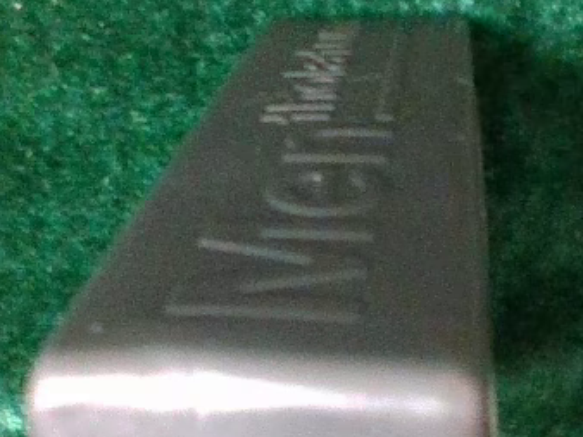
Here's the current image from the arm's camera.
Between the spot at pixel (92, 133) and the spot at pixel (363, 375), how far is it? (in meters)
0.114m

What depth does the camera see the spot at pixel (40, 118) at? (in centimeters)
17.6cm

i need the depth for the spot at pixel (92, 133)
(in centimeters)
17.6cm

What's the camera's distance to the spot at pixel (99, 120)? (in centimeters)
17.5cm

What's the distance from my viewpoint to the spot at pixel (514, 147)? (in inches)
6.6in

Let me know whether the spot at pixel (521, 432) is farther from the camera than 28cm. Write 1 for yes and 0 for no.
0

